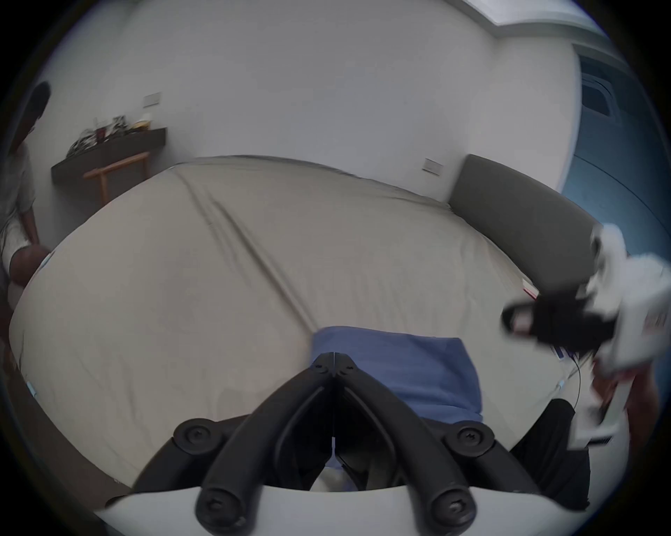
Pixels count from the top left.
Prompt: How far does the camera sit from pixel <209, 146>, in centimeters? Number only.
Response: 100.8

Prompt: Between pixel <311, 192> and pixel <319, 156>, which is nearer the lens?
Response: pixel <311, 192>

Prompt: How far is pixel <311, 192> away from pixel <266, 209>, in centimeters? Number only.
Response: 26.9

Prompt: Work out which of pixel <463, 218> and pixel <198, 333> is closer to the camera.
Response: pixel <198, 333>

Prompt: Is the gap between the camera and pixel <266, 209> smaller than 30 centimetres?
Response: Nope

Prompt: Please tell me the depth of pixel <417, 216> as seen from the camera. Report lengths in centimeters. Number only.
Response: 85.7

